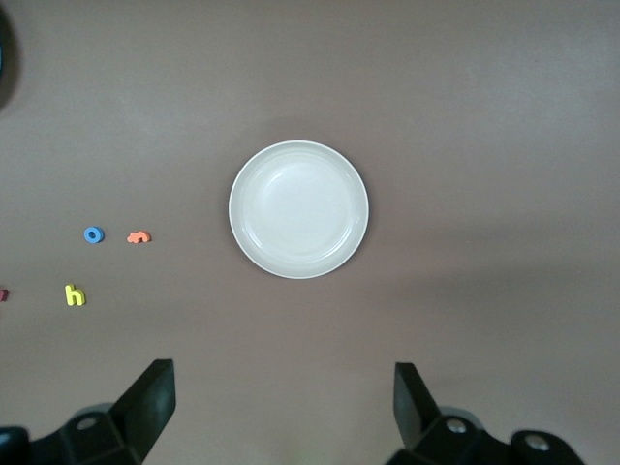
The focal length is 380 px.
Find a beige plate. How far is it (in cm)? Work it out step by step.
Position in the image: (298, 209)
Endpoints: (228, 209), (368, 209)
Size in the image = 368 - 228 = 140 px
Actual size ≈ 20.1 cm
Depth = focal length * actual size / size in the image = 380 * 20.1 / 140 = 54.6 cm
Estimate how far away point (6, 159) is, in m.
0.552
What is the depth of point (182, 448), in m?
0.644
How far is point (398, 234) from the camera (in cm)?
56.3
